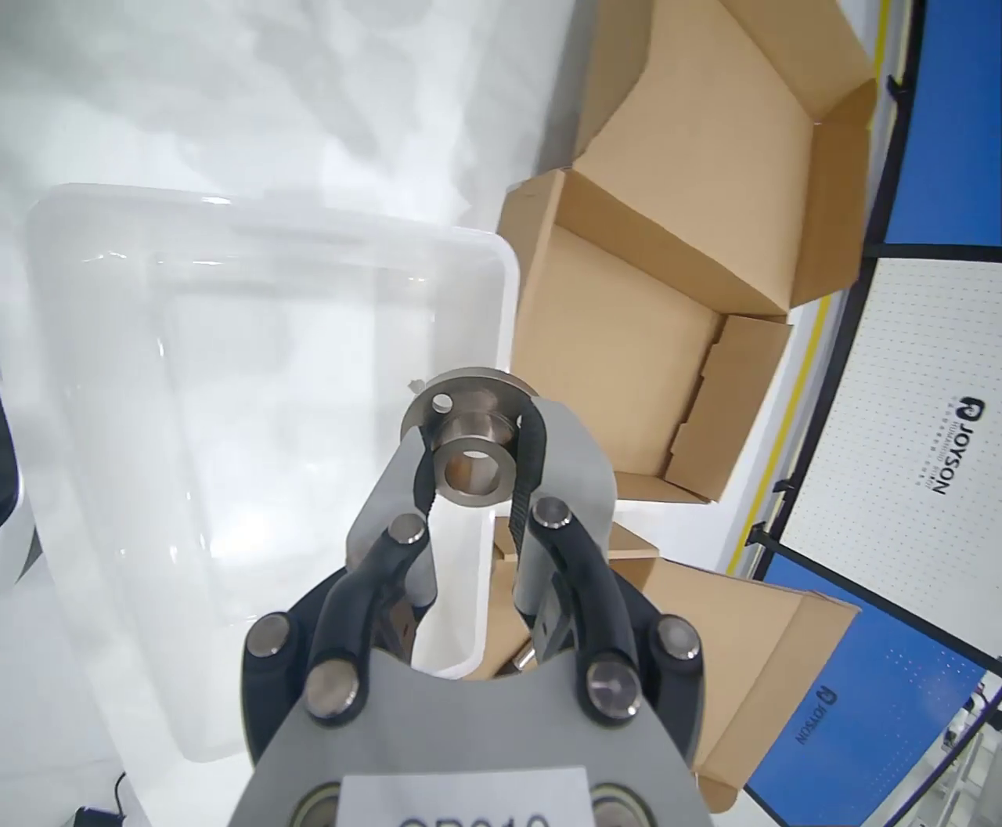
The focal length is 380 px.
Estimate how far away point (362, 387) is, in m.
0.28
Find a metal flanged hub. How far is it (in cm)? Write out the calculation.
Location: (471, 409)
Opposite edges: (447, 498), (478, 368)
Size in pixels = √((478 - 447)² + (498 - 368)²) = 134 px
Actual size ≈ 4.4 cm
Depth = focal length · actual size / size in pixels = 380 · 4.4 / 134 = 12.5 cm
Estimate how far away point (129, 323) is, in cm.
20.2
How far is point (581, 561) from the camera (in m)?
0.07
